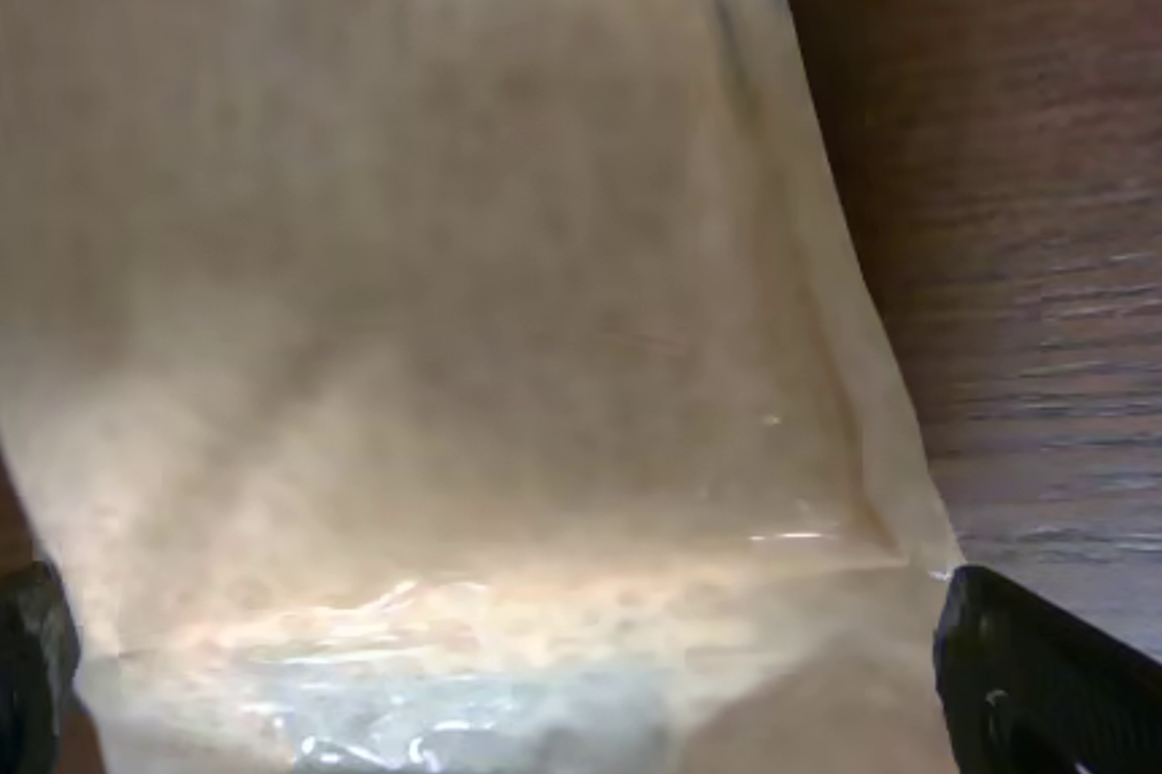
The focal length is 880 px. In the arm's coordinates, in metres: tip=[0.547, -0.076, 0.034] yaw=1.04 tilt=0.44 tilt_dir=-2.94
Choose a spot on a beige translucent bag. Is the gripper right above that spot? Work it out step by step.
Beige translucent bag: at (381, 292)
Going straight down, the gripper lands at: (562, 527)
Offset right in the image ≈ -0.024 m
Offset up in the image ≈ 0.031 m
Image right, in the arm's axes = (cos(yaw), sin(yaw)) = (cos(1.04), sin(1.04)) = (0.506, 0.862)
Image up, in the arm's axes = (-sin(yaw), cos(yaw)) = (-0.862, 0.506)
Move = offset right * image right + offset up * image up = -0.024 * (0.506, 0.862) + 0.031 * (-0.862, 0.506) = (-0.039, -0.005) m
Target = tip + move = (0.547, -0.076) + (-0.039, -0.005) = (0.508, -0.081) m
Length of the move = sqrt((-0.039)^2 + (-0.005)^2) = 0.039 m
Lined up (within 0.02 m)? 0.039 >= 0.02, so no
